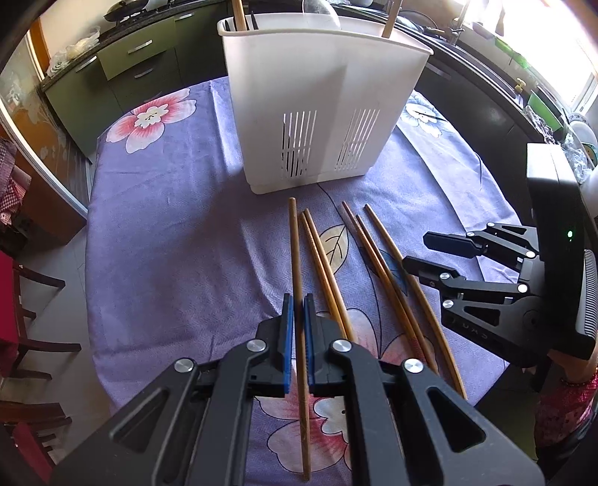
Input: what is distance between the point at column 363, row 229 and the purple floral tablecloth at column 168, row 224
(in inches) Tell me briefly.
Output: That's roughly 7.5 inches.
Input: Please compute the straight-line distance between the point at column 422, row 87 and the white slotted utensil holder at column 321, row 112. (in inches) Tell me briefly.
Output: Around 28.5 inches, point to point.
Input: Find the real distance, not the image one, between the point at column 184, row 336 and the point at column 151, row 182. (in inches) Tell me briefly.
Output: About 6.9 inches apart.
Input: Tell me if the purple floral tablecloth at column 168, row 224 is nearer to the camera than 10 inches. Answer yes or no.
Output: Yes.
